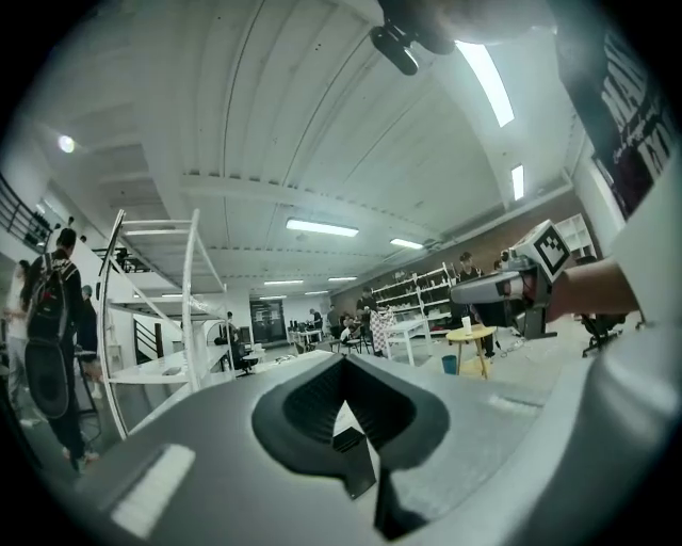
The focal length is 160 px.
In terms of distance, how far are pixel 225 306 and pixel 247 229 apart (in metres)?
1.389

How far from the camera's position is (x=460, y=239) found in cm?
379.5

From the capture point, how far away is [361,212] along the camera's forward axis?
2603 millimetres

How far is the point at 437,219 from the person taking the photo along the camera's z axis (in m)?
3.383

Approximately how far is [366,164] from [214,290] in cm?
274.1

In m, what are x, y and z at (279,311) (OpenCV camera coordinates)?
(-2.391, 1.454, 5.789)

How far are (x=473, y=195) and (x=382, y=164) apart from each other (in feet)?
7.546

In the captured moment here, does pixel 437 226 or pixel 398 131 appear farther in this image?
pixel 437 226

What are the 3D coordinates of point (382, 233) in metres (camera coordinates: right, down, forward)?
(0.940, -0.972, 3.666)

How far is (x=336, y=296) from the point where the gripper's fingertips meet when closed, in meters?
5.931

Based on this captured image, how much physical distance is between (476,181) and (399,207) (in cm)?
155.2

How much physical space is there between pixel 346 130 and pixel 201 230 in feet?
9.046

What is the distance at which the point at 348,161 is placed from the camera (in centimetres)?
168.4

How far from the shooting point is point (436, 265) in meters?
4.485

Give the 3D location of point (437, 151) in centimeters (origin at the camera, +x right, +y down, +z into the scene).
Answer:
(122.4, -157.4, 158.4)

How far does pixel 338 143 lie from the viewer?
142.1 cm

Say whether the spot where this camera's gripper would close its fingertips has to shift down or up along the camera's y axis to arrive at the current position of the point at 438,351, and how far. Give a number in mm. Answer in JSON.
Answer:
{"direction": "down", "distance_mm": 1625}

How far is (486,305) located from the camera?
0.195 meters

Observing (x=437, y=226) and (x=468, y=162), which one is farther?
(x=437, y=226)

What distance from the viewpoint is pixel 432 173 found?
77.27 inches

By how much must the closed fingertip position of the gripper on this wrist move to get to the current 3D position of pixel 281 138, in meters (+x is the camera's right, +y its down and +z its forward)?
(-0.603, -1.392, 1.129)

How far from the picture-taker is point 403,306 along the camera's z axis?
16.359 ft

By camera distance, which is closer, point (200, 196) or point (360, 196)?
point (200, 196)

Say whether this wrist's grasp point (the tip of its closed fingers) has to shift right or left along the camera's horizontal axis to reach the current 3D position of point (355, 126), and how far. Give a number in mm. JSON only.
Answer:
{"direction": "right", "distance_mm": 121}

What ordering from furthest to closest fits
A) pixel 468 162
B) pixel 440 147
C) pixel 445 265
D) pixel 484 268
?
pixel 445 265
pixel 484 268
pixel 468 162
pixel 440 147

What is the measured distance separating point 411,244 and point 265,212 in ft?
10.478

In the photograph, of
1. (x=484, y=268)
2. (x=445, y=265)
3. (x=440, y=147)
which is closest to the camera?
(x=440, y=147)
